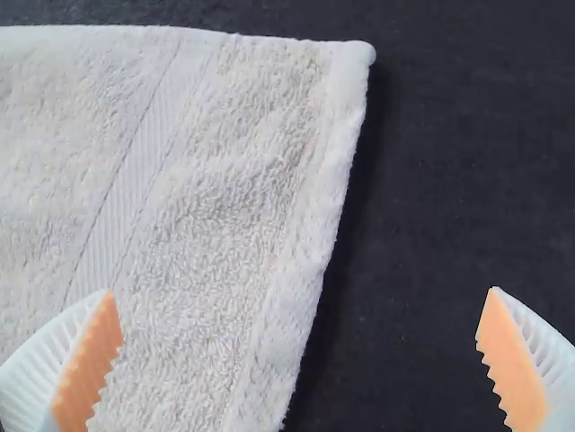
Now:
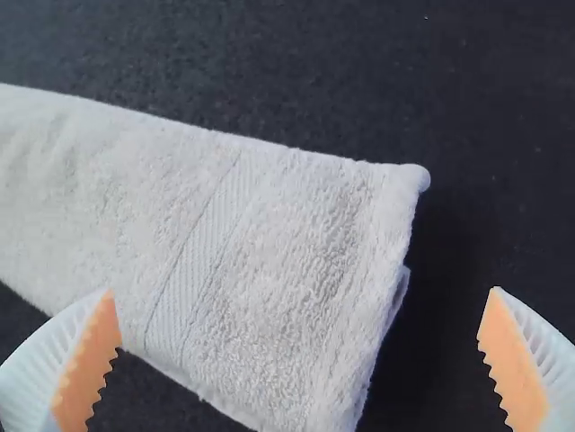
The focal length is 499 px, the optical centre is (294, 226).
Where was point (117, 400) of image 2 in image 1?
out of view
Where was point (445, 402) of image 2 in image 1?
out of view
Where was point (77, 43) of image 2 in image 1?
out of view
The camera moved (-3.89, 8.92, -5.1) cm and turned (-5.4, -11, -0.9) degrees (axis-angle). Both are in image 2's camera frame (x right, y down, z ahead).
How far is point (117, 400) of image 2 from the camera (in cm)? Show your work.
Match in image 1: out of view, so can't triangulate
Estimated depth ≈ 20.5 cm
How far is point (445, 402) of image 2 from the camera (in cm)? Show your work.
Match in image 1: out of view, so can't triangulate
Estimated depth ≈ 17.2 cm
